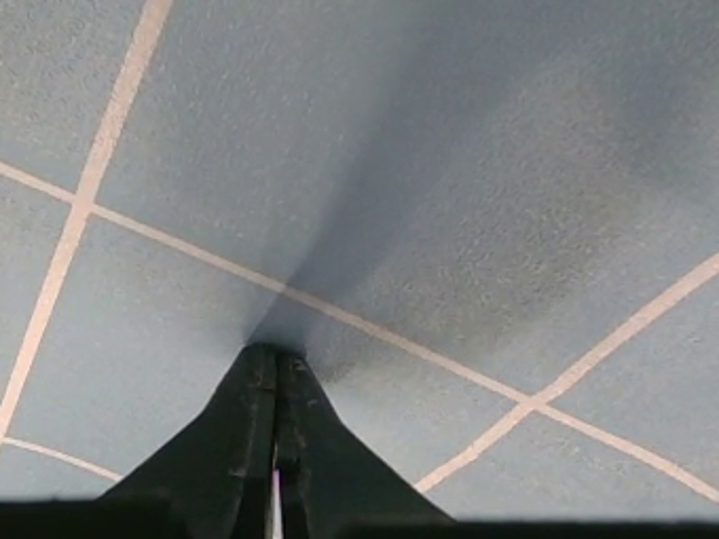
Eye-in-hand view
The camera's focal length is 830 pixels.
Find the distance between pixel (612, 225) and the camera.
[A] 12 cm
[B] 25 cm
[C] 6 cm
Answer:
A
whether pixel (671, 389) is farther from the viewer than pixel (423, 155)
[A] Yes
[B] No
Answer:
A
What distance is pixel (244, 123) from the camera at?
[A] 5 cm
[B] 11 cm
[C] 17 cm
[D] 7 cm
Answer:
B
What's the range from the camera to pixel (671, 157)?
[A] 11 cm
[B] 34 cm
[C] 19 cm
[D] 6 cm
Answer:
A
